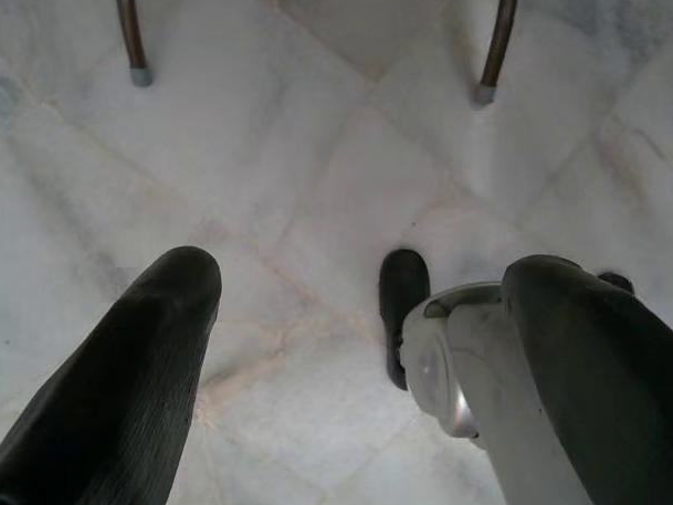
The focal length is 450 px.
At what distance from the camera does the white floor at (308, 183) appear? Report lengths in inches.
23.7 in
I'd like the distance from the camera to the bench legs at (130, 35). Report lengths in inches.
20.7 in
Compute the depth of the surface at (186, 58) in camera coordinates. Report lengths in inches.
23.0 in
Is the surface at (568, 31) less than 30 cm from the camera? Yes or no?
No
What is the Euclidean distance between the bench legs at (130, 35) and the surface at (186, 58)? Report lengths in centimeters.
7.5 cm
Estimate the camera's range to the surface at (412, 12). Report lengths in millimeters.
587 mm
